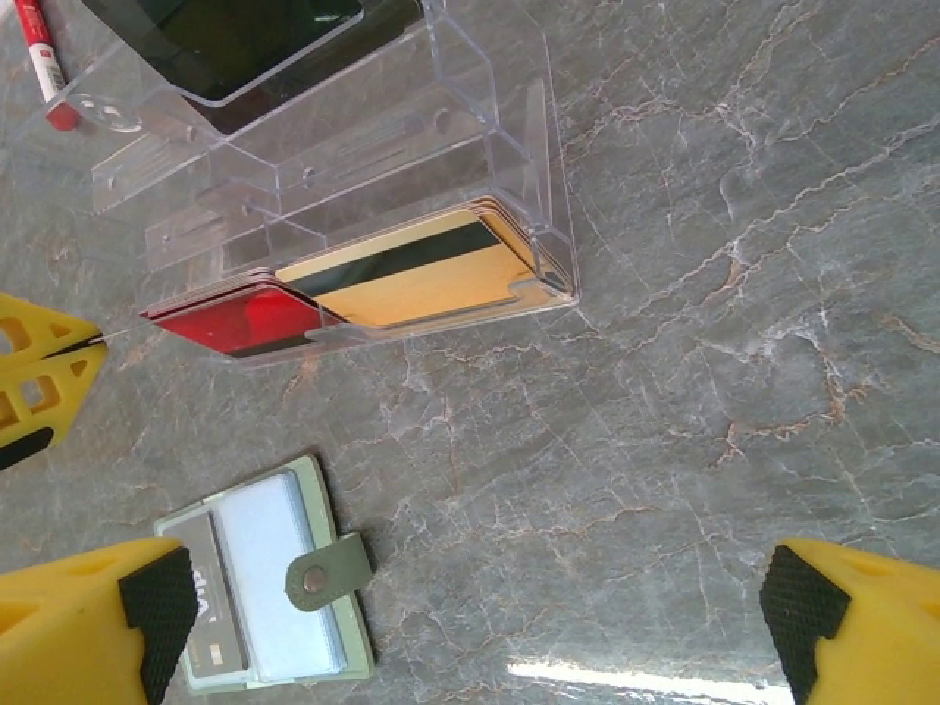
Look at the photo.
distance from fingertips to the dark VIP card seen at 216,645: 294 mm
